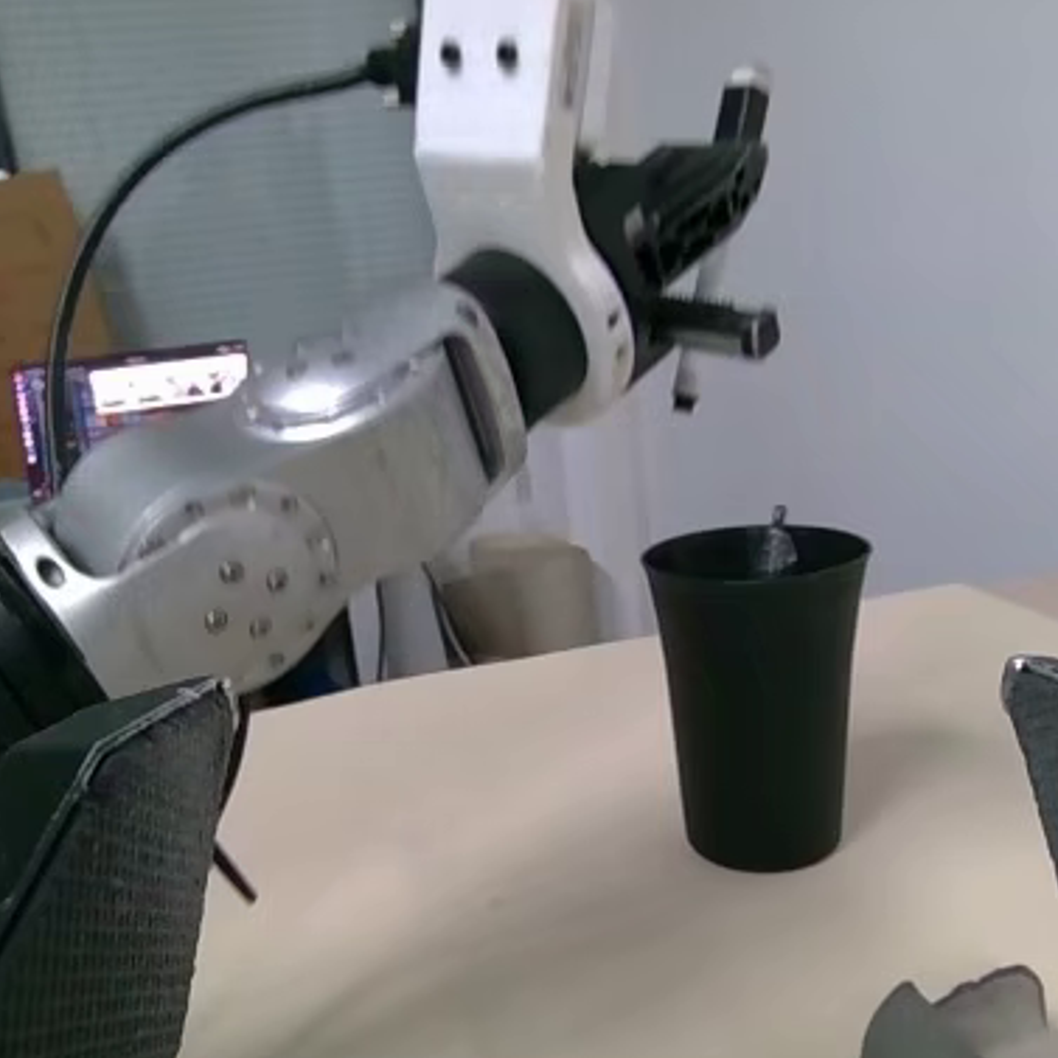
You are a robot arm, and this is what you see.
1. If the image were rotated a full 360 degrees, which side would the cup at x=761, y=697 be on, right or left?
right
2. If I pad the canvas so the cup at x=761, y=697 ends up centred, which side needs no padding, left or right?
left
